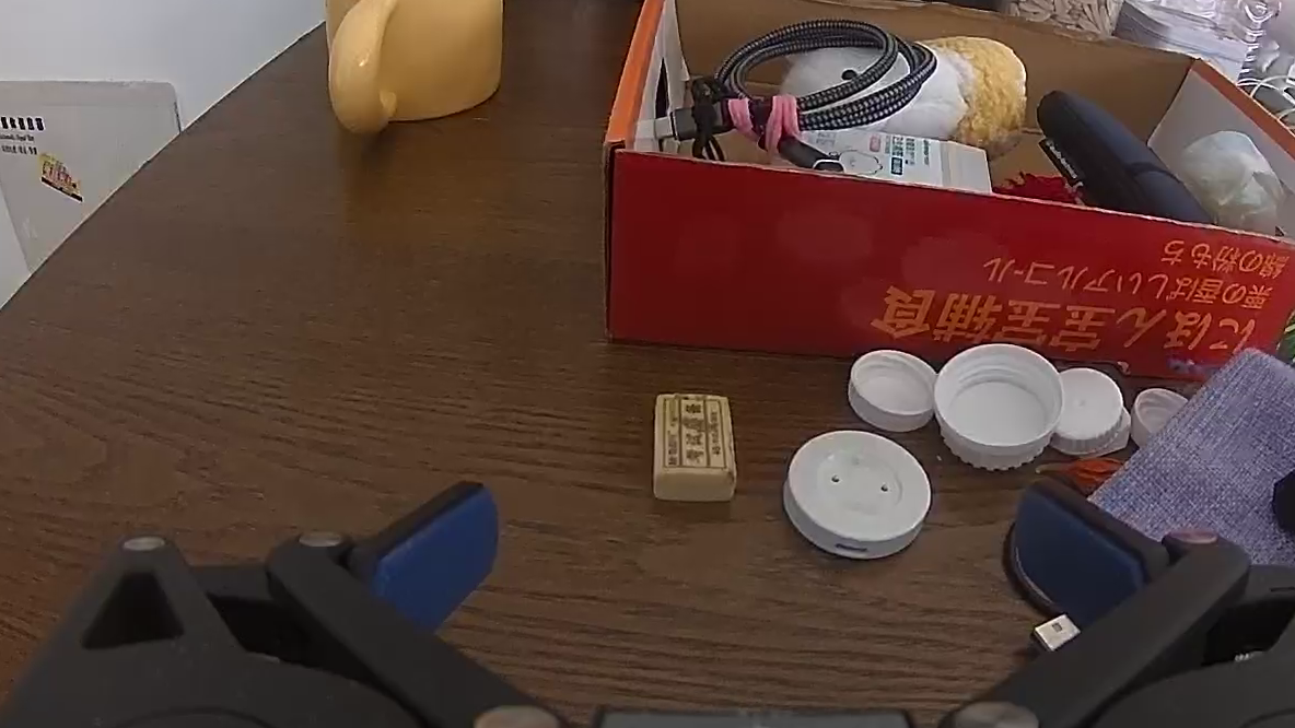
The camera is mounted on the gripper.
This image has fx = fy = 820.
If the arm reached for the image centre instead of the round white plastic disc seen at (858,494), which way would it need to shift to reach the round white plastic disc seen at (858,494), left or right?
Right.
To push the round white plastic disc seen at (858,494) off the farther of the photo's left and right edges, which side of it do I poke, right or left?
Right.
